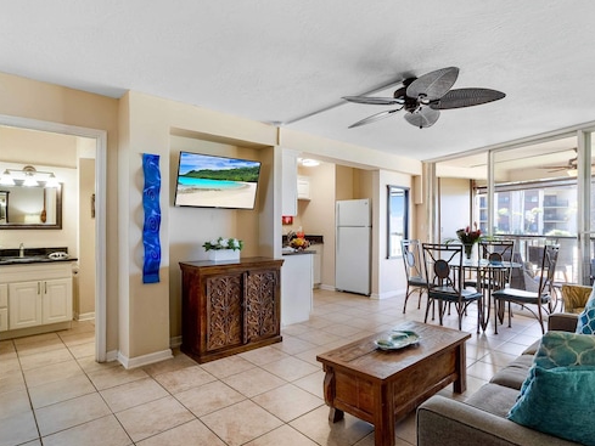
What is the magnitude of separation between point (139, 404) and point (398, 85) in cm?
315

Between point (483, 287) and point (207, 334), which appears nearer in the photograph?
point (207, 334)

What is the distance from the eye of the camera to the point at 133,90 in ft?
9.56

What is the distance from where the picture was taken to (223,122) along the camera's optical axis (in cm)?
359

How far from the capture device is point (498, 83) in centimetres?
302

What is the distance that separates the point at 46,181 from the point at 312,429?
14.0 ft

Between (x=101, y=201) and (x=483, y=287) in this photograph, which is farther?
(x=483, y=287)

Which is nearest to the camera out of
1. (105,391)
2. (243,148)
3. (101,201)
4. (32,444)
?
(32,444)

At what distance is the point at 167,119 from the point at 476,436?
3.15 meters

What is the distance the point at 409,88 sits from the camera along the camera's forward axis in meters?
2.44

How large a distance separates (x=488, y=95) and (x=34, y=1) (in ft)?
9.21

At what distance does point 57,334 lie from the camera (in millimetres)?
3700

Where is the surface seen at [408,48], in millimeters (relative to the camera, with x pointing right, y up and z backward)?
(719, 1159, -2367)

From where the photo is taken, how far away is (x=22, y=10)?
181 centimetres

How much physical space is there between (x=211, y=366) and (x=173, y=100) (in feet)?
8.07

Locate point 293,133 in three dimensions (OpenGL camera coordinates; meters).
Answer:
(-0.06, 1.12, -4.31)

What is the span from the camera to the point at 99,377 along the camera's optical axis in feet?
8.89

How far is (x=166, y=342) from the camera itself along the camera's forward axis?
3132 millimetres

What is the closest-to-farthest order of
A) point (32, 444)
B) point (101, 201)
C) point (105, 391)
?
point (32, 444) → point (105, 391) → point (101, 201)

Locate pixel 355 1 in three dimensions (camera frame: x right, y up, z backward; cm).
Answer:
(30, 117, -187)

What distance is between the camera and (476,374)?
299 cm

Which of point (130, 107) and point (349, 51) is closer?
point (349, 51)

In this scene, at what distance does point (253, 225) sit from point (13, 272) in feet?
8.56
